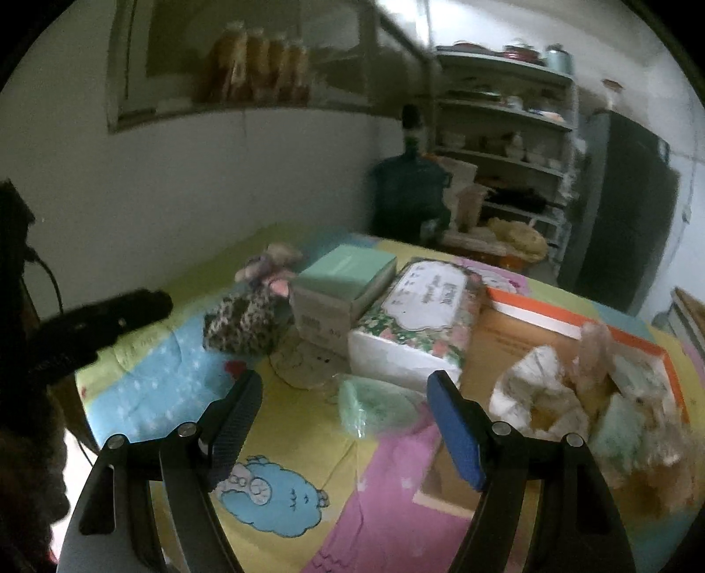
Query: Any idea how far the surface at (x=504, y=392) is from the surface at (x=404, y=342)? Use cm.
Result: 9 cm
Query: Which is farther out, the surface at (x=177, y=278) or the surface at (x=292, y=240)?
Result: The surface at (x=292, y=240)
Query: Range to the wooden tray seen at (x=569, y=324)? Use cm. If it isn't there, say n/a.
Result: 23 cm
Query: Can the camera see the flowered tissue pack right now?
Result: Yes
Query: Is a green plastic-wrapped pack in the frame?
Result: Yes
Query: Camera-to-mint box range? Use cm. If it isn't there, say n/a.
Result: 22 cm
